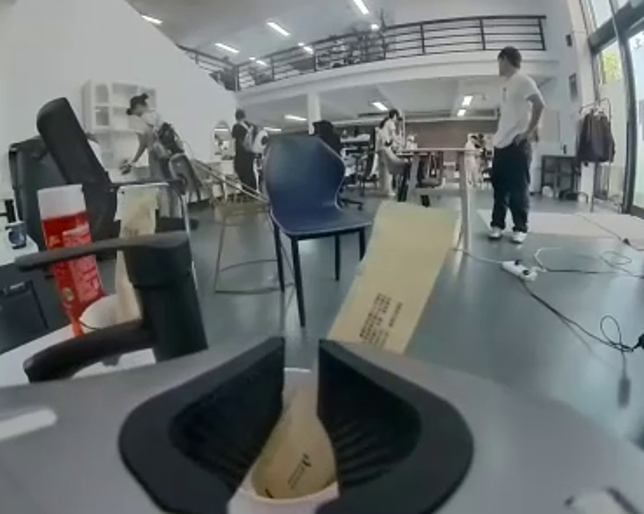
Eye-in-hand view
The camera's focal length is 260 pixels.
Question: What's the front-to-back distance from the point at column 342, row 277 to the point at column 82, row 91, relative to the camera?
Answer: Approx. 47 centimetres.

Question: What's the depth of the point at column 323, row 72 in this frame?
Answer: Approx. 498 centimetres.

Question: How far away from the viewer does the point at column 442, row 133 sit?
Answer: Approx. 739 centimetres.

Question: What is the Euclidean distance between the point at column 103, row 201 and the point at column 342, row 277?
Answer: Approx. 127 centimetres.

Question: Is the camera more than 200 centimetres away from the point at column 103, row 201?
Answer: No.

